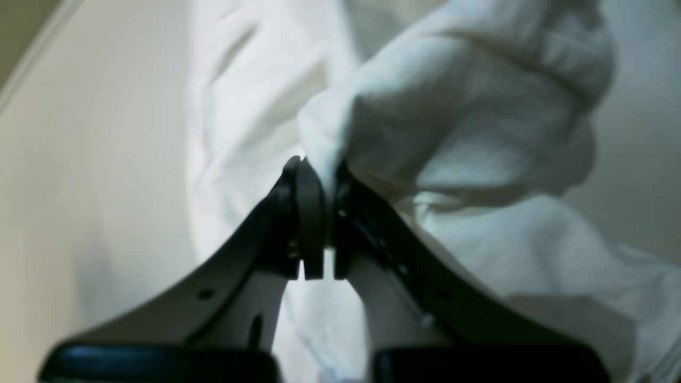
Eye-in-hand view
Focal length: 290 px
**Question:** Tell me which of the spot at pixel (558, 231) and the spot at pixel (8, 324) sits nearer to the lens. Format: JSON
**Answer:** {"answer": "spot at pixel (558, 231)"}

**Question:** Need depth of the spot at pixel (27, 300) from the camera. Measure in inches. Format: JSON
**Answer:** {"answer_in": 12.8}

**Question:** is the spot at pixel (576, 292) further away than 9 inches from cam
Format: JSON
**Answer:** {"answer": false}

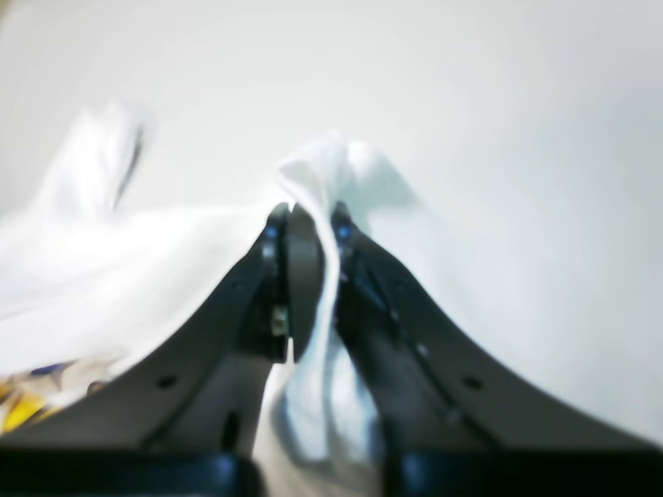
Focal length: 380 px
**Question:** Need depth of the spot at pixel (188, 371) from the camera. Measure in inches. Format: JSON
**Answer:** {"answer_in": 2.4}

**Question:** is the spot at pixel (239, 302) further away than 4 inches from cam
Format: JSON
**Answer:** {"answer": false}

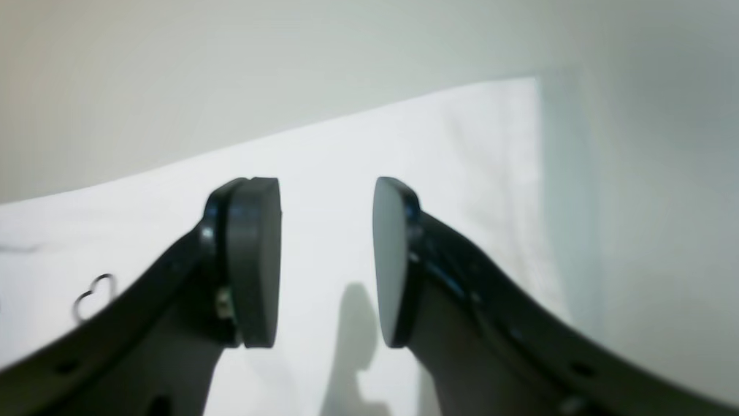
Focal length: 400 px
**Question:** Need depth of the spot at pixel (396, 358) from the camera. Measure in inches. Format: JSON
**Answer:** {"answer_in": 8.6}

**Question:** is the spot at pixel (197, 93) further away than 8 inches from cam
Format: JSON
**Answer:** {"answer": true}

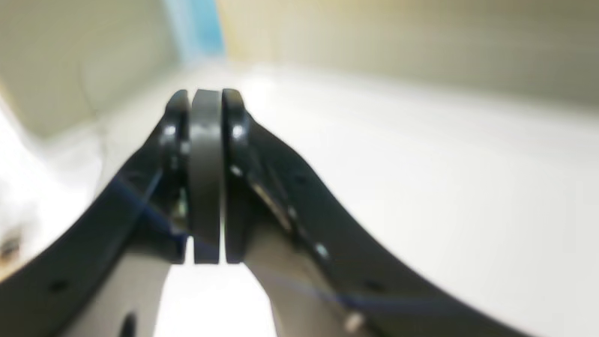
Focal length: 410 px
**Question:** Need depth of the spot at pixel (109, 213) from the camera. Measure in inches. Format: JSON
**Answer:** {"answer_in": 2.7}

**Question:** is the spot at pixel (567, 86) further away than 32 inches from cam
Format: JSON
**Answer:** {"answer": false}

